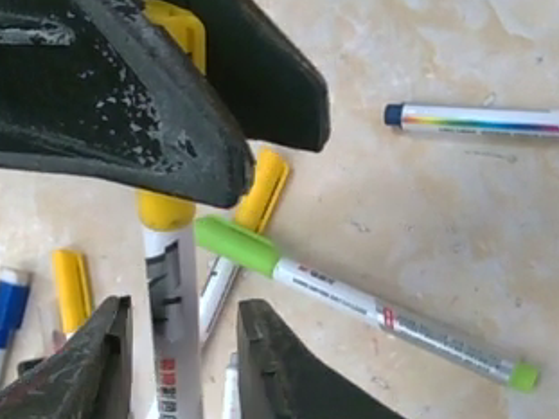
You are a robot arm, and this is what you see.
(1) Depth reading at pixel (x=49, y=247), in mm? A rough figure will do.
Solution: 347
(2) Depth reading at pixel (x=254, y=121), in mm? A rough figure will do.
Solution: 121
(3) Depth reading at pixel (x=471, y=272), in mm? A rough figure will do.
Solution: 269
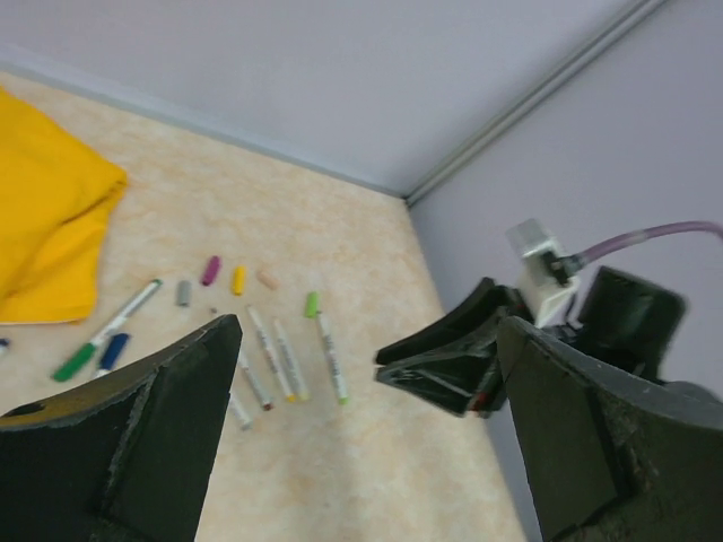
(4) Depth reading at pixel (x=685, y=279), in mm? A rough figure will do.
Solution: 622
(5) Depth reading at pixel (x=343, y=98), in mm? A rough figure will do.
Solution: 709
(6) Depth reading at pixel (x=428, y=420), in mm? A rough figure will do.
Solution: 671
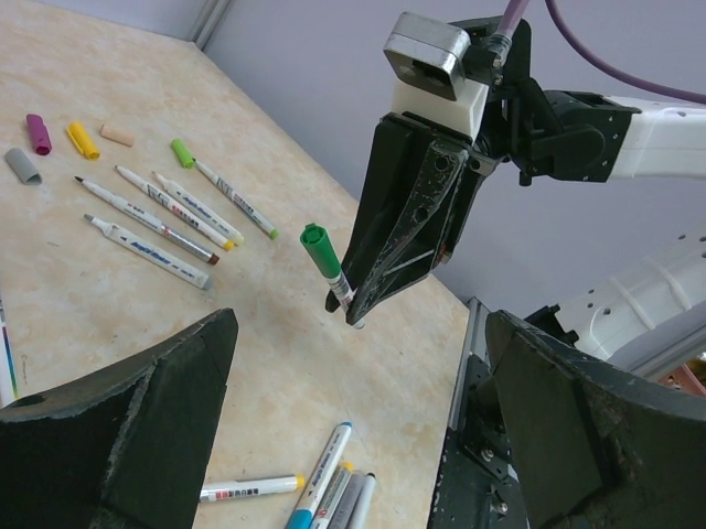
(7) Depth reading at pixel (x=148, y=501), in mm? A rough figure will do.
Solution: 89
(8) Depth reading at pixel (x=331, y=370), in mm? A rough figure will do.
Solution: 415
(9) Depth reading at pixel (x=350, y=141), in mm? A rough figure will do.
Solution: 810
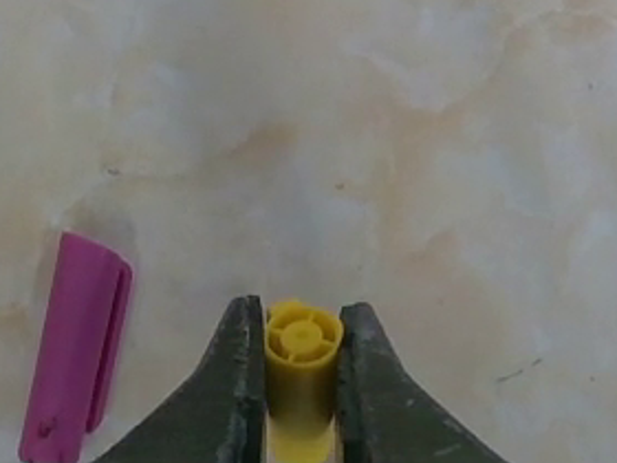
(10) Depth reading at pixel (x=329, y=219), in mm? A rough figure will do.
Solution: 182
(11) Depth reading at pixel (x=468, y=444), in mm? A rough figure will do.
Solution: 87
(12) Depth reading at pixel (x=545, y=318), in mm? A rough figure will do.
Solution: 199
